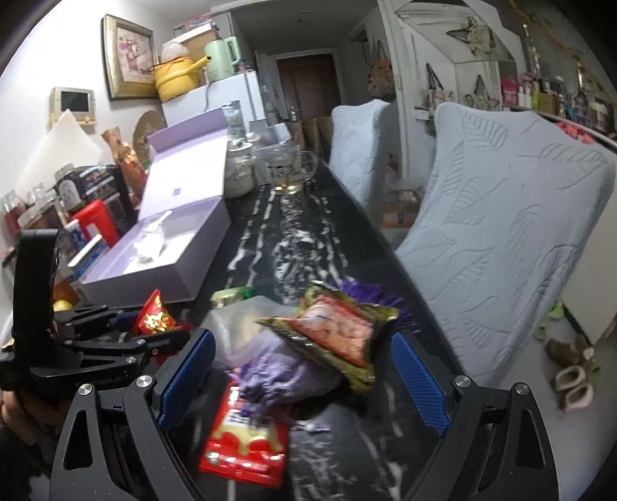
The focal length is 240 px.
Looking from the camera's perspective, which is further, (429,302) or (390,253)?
(429,302)

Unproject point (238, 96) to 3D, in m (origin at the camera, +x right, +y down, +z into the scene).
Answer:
(-0.312, -0.801, 0.905)

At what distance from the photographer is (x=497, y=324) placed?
0.947ft

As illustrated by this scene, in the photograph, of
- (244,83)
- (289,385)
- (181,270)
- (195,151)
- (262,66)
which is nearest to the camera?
(289,385)

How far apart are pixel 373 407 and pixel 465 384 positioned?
9.8 cm

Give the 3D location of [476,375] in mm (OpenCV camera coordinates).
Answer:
(307, 200, 302)

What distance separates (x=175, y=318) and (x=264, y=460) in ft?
0.662

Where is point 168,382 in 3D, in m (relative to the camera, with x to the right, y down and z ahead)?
(-0.050, 0.045, 0.070)

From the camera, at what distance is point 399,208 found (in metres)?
1.621

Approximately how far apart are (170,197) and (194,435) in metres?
0.457

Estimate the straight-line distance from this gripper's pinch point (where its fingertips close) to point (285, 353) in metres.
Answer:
0.033

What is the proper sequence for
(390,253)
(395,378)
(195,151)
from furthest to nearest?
(195,151)
(390,253)
(395,378)

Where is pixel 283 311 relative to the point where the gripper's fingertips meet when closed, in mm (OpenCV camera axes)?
(-18, 5, 70)

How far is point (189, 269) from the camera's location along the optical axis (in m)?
0.278

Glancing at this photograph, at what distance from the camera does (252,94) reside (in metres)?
0.913

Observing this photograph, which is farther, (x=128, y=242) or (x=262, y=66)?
(x=262, y=66)

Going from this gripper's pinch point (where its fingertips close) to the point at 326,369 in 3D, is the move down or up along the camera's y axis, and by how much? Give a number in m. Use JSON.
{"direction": "down", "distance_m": 0.035}

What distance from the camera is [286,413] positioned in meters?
0.140

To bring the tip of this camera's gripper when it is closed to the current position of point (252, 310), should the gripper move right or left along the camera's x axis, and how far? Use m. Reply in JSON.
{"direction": "left", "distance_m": 0.042}

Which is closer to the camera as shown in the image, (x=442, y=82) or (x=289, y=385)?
(x=289, y=385)

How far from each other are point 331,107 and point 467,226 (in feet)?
12.494

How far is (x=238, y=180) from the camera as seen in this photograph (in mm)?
541

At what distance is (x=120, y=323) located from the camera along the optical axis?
168 millimetres

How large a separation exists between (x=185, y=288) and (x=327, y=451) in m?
0.238

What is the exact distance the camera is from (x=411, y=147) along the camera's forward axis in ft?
5.538

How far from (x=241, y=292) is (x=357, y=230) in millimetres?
193

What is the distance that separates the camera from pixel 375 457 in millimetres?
112
